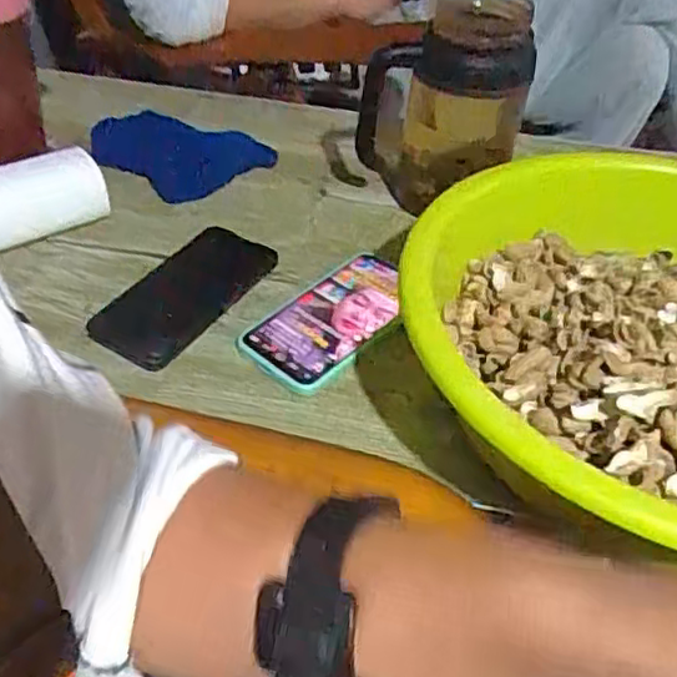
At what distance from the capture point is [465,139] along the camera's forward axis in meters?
0.793

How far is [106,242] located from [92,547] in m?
0.429

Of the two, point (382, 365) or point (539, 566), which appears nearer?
point (539, 566)

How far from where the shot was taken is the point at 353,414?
53.5 cm

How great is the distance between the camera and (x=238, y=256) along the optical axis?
647 millimetres

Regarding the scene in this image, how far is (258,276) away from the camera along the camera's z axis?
2.097 ft

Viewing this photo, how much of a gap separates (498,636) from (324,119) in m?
0.697

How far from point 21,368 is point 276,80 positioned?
714 mm

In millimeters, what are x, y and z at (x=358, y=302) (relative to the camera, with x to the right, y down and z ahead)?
(15, -29, 607)

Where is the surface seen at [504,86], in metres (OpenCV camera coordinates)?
(0.136, -0.209, 0.639)

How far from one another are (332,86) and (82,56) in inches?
13.59

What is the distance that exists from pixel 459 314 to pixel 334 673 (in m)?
0.306

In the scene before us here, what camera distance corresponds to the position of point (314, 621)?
11.02 inches

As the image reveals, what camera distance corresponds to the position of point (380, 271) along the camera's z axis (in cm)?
62.9

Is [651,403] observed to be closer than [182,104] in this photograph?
Yes

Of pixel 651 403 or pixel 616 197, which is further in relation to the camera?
pixel 616 197

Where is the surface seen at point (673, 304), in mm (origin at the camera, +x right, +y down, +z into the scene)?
(226, -24, 544)

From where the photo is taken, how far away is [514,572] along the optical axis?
251mm

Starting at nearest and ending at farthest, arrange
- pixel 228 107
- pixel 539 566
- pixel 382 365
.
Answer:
pixel 539 566 → pixel 382 365 → pixel 228 107

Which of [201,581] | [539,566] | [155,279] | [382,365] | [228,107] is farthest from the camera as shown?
[228,107]

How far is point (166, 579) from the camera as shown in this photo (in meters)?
0.324

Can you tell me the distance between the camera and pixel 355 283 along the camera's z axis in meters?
0.620

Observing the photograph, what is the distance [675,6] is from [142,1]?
2.223ft
